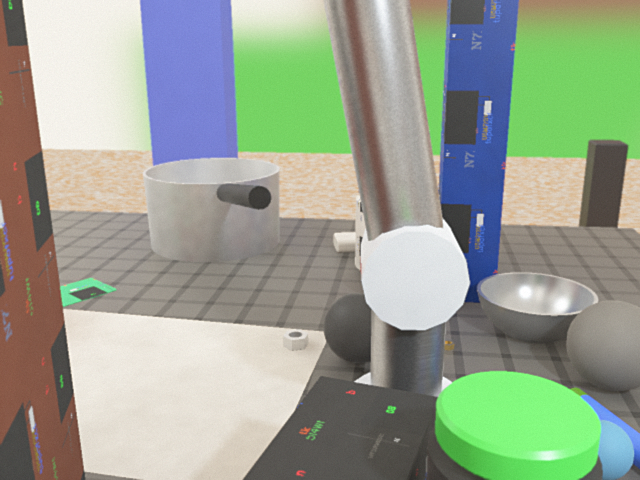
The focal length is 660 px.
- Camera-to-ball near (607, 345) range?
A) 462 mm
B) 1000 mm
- A) 462 mm
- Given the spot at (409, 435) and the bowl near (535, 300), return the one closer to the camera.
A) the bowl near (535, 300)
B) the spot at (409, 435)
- B) the spot at (409, 435)
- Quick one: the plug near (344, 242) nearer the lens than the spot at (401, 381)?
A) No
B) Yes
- A) No
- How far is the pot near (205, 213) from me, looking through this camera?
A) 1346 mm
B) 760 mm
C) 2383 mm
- B) 760 mm
